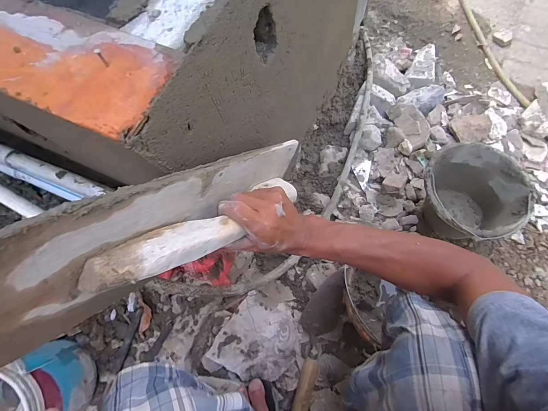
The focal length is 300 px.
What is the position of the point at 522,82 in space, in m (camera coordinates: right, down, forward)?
(0.945, -0.469, 1.032)

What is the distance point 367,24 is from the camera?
1.144m

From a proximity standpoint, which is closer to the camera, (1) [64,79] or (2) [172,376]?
(1) [64,79]

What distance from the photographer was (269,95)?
490mm

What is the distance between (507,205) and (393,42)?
786 mm

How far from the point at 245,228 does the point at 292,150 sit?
238 millimetres

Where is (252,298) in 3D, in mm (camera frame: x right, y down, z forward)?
(-49, 224, 753)

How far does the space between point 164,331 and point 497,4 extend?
5.527 ft

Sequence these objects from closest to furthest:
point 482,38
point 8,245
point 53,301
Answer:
point 8,245, point 53,301, point 482,38

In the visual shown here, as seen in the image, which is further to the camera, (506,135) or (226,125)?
(506,135)

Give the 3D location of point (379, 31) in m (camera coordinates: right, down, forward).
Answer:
(0.430, -0.702, 1.139)

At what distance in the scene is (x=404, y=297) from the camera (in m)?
0.414

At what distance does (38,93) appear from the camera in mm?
283

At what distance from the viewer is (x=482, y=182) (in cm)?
76.8

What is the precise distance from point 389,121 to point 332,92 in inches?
8.21

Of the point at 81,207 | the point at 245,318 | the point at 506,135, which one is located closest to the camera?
the point at 81,207

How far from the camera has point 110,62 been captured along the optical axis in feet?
0.929

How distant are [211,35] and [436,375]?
41.4 cm

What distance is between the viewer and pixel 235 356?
718 mm

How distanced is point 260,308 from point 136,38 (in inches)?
24.19

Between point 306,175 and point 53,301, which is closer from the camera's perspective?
point 53,301

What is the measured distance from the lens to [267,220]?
0.377 metres

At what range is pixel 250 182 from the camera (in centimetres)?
46.3
